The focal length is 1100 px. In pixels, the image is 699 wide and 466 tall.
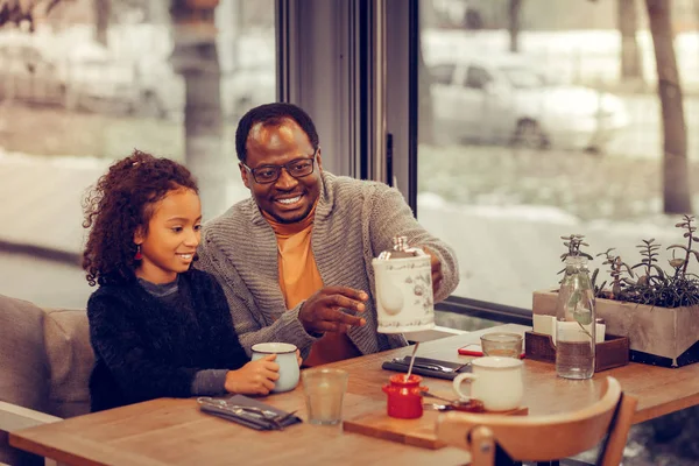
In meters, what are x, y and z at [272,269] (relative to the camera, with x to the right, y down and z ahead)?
(-0.21, 0.10, 3.00)

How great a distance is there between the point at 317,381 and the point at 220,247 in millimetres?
943

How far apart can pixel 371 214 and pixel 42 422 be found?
111 cm

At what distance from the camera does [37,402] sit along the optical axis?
9.03ft

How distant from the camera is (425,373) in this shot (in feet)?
8.36

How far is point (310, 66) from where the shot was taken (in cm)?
421

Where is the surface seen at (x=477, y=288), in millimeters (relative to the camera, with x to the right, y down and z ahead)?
(462, 200, 3973)

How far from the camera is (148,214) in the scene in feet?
8.36

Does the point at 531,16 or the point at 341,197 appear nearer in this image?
the point at 341,197

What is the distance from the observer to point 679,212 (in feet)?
11.1

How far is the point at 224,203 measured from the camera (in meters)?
4.14

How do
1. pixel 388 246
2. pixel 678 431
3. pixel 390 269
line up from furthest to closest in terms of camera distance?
pixel 678 431
pixel 388 246
pixel 390 269

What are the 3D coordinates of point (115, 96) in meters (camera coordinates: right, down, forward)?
(-0.78, -0.46, 3.68)

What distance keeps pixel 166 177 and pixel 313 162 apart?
52 centimetres

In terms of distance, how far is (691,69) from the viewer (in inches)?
132

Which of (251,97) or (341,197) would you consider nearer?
(341,197)

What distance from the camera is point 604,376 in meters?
2.55

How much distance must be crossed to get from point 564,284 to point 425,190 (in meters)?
1.62

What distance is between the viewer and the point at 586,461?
12.2ft

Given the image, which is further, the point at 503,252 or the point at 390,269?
the point at 503,252

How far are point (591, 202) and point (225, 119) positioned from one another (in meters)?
1.39

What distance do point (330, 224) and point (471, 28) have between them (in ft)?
4.04

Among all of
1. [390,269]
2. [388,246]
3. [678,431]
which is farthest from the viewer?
[678,431]
